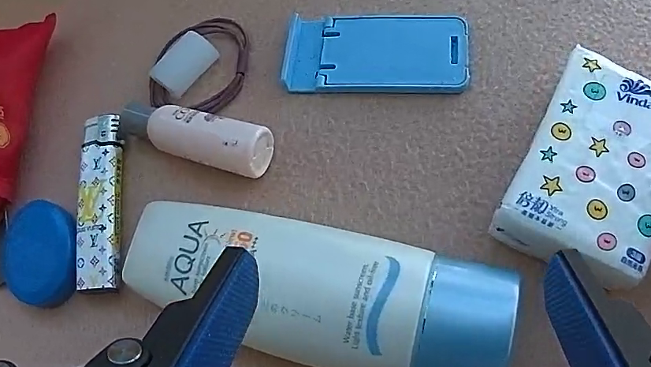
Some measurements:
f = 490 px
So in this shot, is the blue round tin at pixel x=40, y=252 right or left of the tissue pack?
left
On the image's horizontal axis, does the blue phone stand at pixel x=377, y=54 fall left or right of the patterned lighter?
right
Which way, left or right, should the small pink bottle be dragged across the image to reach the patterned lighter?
left
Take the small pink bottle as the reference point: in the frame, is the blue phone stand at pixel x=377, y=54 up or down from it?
up
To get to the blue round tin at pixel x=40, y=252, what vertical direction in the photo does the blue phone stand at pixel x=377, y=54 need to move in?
down
